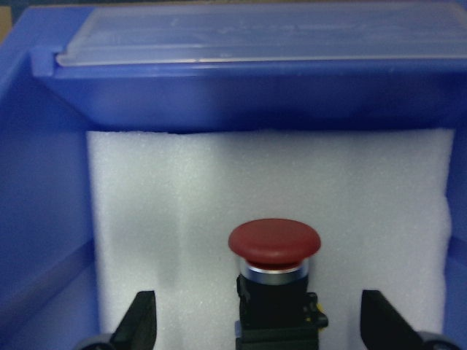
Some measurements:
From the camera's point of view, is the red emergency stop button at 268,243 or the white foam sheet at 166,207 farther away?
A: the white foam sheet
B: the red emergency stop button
A

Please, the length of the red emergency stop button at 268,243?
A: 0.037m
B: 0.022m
A

